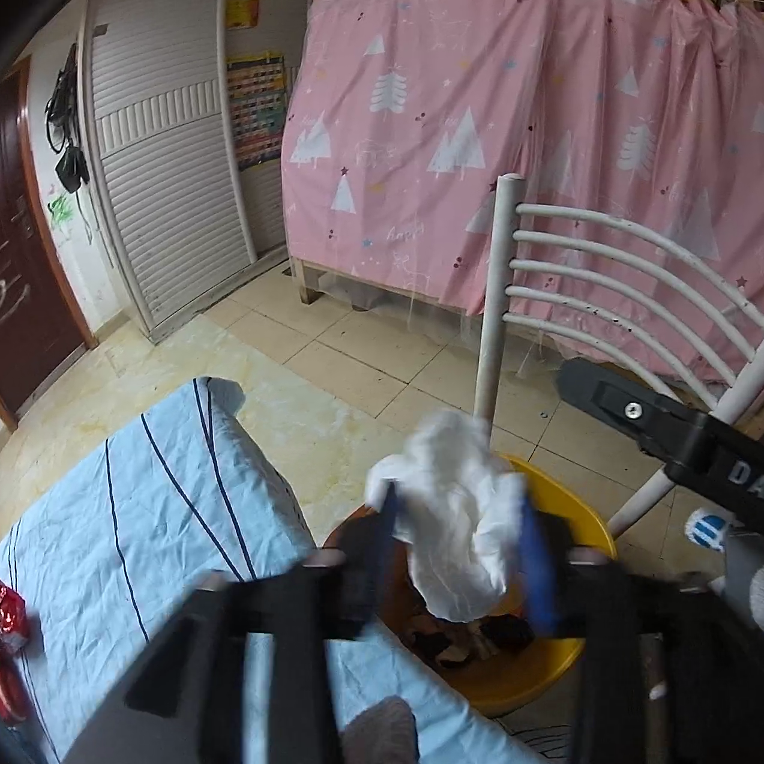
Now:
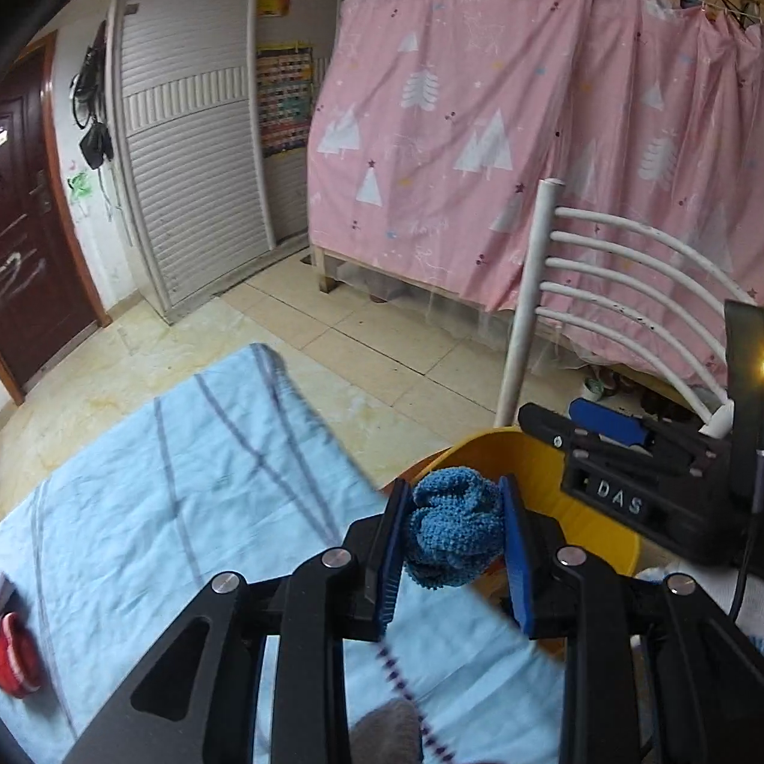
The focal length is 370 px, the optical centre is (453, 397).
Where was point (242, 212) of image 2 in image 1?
[220, 227]
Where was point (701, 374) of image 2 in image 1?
[686, 378]
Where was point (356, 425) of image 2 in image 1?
[341, 438]
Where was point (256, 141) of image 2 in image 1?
[231, 155]
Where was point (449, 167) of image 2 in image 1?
[422, 170]
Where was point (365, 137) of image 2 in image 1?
[336, 144]
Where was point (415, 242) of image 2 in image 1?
[392, 249]
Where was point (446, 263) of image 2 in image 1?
[424, 268]
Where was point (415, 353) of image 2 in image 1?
[398, 362]
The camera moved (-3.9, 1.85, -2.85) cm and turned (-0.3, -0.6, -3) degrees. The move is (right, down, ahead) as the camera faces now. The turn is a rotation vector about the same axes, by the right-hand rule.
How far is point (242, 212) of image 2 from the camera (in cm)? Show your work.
Match in image 1: (220, 227)
Lens distortion: too large to triangulate
Depth ≈ 154.7 cm
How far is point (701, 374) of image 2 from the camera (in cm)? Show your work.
Match in image 1: (686, 378)
Lens distortion: too large to triangulate
Depth ≈ 36.3 cm
